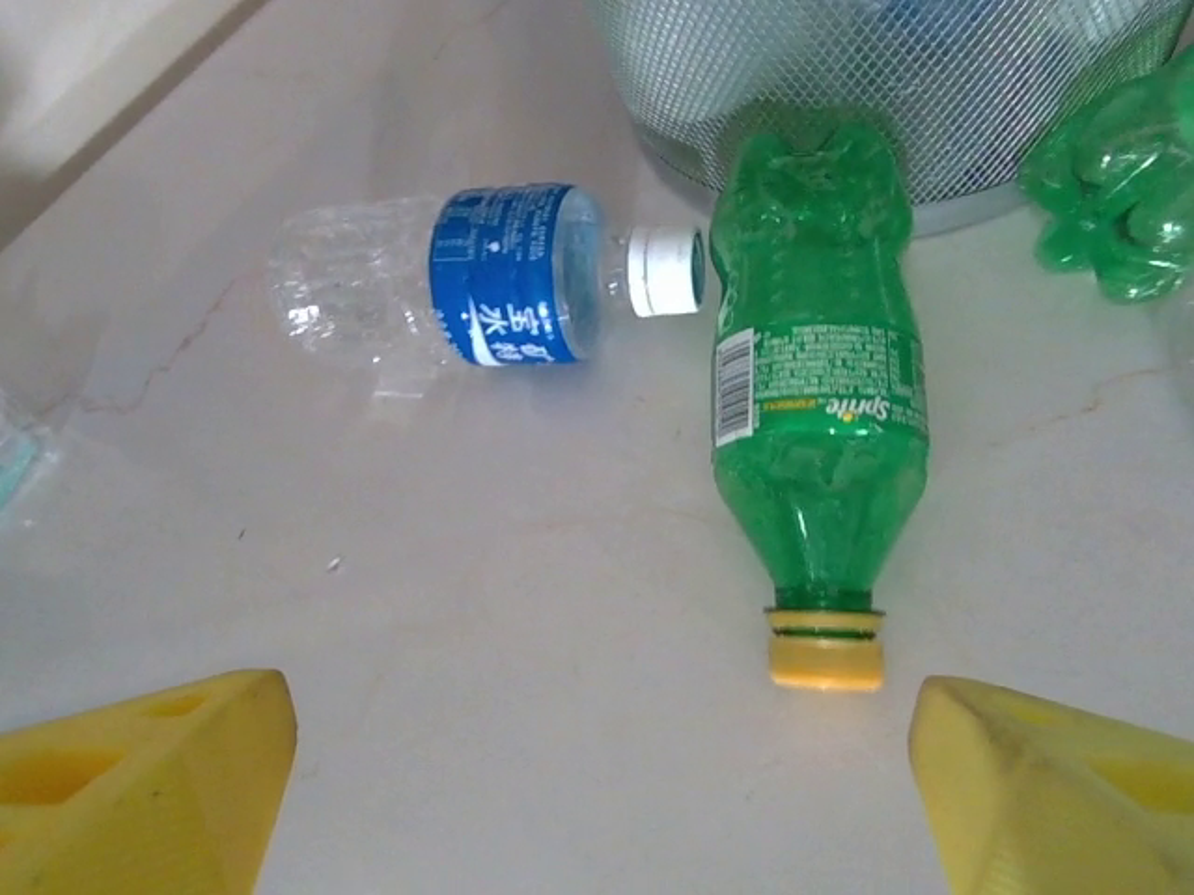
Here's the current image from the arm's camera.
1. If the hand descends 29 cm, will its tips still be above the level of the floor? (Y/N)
N
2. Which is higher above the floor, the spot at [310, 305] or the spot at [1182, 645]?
spot at [310, 305]
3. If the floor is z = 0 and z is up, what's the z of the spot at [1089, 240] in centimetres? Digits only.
2.7
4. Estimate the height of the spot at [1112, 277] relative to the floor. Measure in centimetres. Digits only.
2.2
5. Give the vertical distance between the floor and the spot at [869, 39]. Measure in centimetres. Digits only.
8.4
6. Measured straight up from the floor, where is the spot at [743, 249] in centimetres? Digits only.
5.7
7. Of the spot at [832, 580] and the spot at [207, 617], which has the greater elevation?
spot at [832, 580]
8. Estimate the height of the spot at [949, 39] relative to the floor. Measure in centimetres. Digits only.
8.1
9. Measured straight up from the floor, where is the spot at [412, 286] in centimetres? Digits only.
5.3
